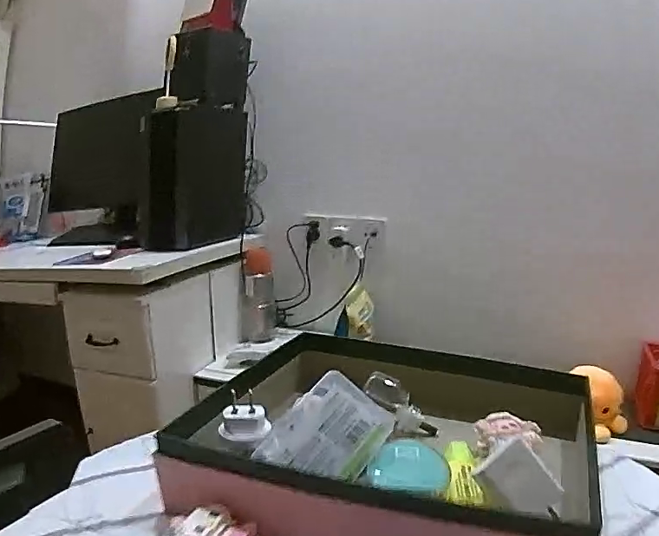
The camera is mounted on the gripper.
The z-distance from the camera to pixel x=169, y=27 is 1.7 metres.
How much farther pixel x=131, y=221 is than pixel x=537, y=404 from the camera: 1.2 metres.
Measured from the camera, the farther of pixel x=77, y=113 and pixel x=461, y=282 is pixel x=77, y=113.
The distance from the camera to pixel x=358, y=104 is 1.4 metres.
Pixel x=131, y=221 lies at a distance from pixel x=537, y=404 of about 1.5 metres.
